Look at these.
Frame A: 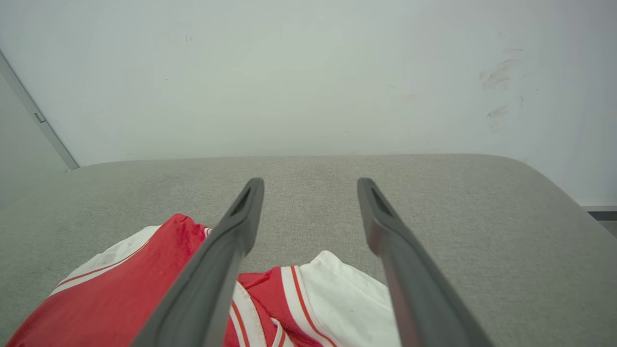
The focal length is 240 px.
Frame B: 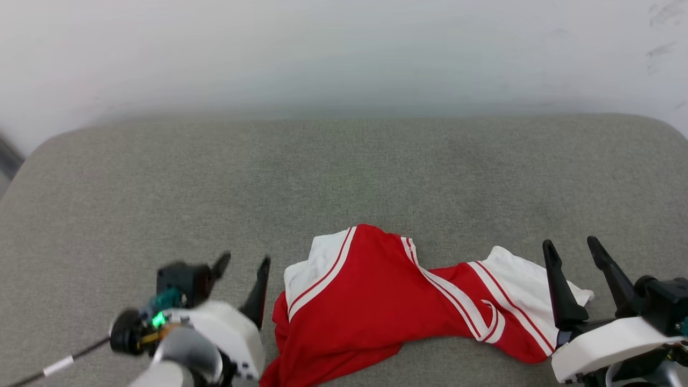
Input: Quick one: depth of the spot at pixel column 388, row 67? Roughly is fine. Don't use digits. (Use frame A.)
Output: five hundred fifty-five millimetres
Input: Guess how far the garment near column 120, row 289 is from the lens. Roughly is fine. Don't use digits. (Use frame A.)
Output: two hundred sixteen millimetres
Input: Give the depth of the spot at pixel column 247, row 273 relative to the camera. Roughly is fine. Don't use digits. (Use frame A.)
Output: two hundred sixty-seven millimetres
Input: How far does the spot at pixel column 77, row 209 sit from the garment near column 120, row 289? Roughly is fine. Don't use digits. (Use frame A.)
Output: three hundred twenty-one millimetres
